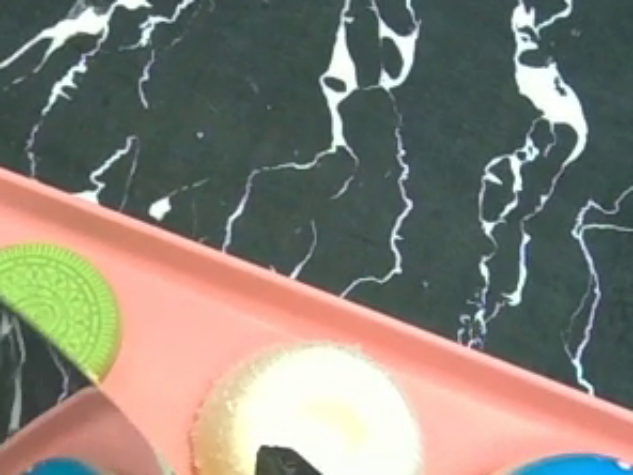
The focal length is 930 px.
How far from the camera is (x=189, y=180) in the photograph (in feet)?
0.865

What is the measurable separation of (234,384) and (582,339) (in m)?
0.102

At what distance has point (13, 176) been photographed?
0.782 feet

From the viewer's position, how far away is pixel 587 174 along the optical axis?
0.288m

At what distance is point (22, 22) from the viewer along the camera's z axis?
10.84 inches

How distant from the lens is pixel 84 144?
0.860 feet

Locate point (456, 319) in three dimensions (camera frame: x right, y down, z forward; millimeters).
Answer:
(37, 23, 262)

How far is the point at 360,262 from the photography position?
263 millimetres

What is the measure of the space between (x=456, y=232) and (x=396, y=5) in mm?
76

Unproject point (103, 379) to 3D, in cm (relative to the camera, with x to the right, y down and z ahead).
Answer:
(-5.4, 3.6, 23.0)

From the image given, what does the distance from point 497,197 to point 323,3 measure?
7.9 cm

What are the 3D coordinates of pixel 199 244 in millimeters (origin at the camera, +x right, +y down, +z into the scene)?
(-31, 2, 243)

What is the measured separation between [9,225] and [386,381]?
0.353 ft

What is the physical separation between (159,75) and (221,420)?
4.43 inches

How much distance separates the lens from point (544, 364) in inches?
10.28

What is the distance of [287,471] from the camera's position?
0.124 metres

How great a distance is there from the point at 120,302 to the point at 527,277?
11.3 cm

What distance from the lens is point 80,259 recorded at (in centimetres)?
23.6
